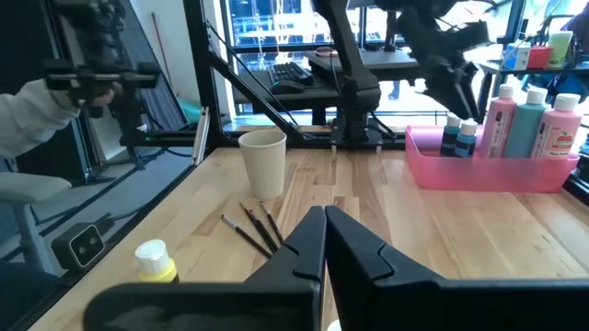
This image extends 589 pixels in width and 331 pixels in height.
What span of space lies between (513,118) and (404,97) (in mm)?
3039

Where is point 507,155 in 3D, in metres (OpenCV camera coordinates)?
(0.392, -0.019, 0.562)

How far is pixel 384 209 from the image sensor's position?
0.496 meters

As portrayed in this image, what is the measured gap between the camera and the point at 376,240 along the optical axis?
7.6 centimetres

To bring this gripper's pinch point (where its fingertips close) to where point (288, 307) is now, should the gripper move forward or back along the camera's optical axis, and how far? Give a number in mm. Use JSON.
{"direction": "back", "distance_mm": 74}

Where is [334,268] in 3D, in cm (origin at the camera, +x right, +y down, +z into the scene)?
(1.0, 3.0, 8.6)

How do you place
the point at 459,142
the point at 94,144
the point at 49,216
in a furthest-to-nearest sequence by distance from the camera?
1. the point at 94,144
2. the point at 49,216
3. the point at 459,142

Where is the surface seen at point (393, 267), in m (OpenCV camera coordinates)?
(0.019, 0.021, 0.062)

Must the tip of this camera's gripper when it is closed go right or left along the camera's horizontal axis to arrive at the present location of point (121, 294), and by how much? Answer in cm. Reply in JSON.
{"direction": "left", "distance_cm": 3.2}

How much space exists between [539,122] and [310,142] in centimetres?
44.7

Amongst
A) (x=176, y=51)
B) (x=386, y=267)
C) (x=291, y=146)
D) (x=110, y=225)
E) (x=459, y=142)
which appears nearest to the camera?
(x=386, y=267)

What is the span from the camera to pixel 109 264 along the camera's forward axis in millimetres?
404

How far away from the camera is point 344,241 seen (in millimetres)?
76

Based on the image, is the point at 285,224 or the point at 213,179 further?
the point at 213,179

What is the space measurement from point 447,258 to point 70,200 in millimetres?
2608

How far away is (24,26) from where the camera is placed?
6.617 ft

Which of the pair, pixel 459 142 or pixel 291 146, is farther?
pixel 291 146

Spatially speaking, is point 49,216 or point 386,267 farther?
point 49,216

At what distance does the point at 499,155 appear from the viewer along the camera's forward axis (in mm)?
581

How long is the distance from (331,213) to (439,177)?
49.0cm

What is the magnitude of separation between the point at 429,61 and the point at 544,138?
23.5cm

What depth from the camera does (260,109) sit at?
28.33 inches

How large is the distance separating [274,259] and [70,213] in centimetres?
253.3

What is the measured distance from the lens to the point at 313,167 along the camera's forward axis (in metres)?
0.643

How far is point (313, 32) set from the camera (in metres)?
3.424

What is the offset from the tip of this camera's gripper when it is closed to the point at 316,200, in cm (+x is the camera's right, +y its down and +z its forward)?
(1.7, 4.3, 41.7)

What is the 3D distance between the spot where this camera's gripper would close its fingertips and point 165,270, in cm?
24.0
